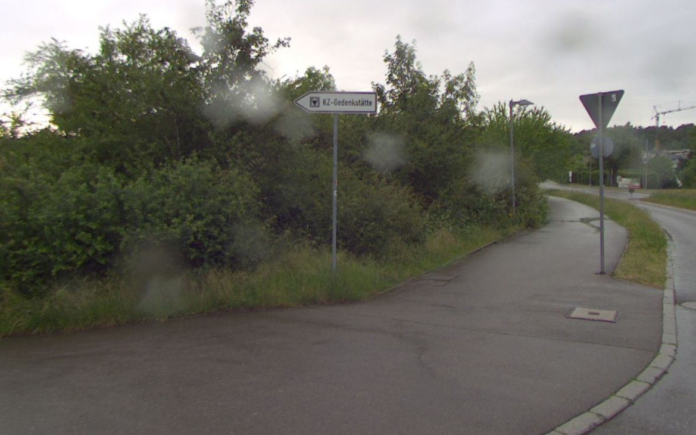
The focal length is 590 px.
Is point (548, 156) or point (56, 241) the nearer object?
point (56, 241)

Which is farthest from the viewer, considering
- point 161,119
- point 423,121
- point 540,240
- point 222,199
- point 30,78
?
point 423,121

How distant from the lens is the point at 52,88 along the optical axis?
14.4 meters

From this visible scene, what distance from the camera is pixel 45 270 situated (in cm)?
924

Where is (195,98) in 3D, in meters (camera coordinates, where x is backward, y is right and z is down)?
(-11.43, -3.01, -2.26)

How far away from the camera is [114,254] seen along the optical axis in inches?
394

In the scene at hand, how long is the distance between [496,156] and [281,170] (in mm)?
14327

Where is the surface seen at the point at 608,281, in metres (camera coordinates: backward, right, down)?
(-10.06, 4.32, 1.00)

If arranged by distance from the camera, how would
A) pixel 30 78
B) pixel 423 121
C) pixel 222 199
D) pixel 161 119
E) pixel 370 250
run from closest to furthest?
pixel 222 199 < pixel 370 250 < pixel 161 119 < pixel 30 78 < pixel 423 121

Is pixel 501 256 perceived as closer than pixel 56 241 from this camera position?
No

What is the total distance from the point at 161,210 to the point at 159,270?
1005 mm

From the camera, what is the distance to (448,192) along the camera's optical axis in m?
19.9

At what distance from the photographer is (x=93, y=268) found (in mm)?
9959

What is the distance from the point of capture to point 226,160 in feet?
42.4

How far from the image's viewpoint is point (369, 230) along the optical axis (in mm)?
12403

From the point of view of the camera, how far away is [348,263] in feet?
34.8

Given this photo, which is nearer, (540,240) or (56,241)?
(56,241)

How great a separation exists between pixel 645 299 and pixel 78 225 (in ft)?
28.8

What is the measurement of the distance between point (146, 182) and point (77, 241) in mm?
1490

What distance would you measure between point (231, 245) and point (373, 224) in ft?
11.1

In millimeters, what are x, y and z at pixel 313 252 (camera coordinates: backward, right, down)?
(-10663, -628, 602)

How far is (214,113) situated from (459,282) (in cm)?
651

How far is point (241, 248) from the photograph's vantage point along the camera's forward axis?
10136 mm
